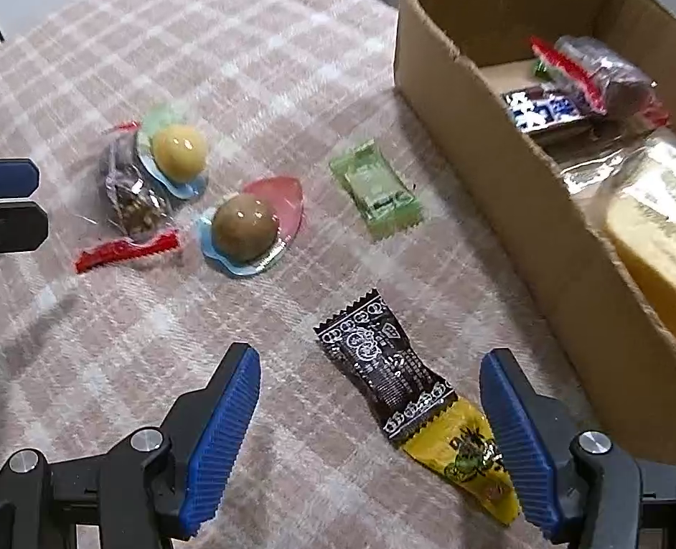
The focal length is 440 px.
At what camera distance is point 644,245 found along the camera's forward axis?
0.440 ft

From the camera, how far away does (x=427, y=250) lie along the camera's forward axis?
0.595ft

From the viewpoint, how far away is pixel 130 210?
0.18 metres

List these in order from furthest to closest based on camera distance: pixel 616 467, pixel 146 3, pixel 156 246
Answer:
pixel 146 3 > pixel 156 246 > pixel 616 467

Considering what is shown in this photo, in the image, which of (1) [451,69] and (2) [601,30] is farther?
(2) [601,30]

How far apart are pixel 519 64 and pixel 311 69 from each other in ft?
0.41

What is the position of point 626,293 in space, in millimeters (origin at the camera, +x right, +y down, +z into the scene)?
(79, 7, 103)

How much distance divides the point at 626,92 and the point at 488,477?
190 mm

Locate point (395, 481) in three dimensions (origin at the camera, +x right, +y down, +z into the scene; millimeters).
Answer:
(19, 72, 141)

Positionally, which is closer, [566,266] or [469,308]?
[566,266]

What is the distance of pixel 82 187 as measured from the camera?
0.664 ft

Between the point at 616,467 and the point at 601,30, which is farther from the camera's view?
the point at 601,30

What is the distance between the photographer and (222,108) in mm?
224

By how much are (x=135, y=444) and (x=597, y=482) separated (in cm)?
8.5

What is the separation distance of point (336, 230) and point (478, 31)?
0.14 m

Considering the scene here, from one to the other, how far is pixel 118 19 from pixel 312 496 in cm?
35.9

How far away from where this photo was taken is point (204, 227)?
184mm

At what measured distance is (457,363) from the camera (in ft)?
0.52

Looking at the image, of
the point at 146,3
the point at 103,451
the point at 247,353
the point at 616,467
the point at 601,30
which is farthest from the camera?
the point at 146,3

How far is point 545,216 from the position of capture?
0.13m

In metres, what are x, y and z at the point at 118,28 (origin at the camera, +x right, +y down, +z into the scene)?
(-0.176, -0.187, 0.276)

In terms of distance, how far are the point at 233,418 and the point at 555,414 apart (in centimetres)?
7.2

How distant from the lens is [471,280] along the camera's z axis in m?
0.17
